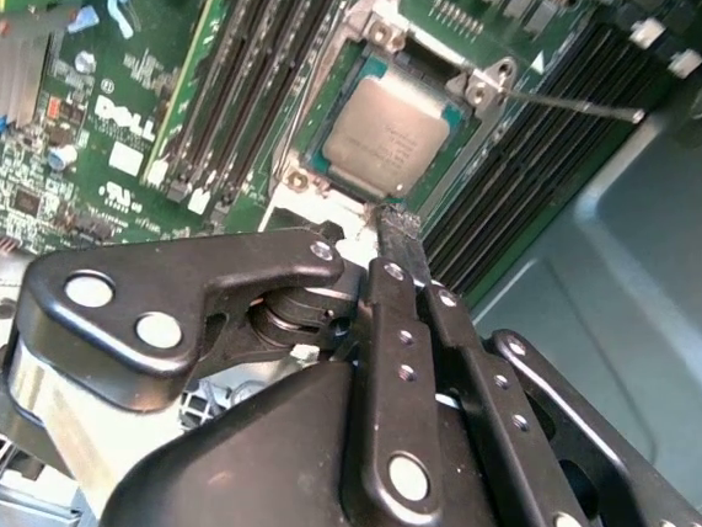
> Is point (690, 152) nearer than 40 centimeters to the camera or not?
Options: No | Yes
Yes
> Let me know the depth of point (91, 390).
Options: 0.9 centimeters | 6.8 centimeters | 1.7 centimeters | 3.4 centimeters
6.8 centimeters
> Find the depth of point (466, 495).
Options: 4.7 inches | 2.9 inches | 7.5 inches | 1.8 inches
2.9 inches
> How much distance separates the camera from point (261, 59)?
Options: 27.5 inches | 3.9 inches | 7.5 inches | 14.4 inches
7.5 inches
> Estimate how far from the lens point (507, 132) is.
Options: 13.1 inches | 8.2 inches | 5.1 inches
8.2 inches
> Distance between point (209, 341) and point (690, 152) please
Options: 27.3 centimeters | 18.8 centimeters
18.8 centimeters
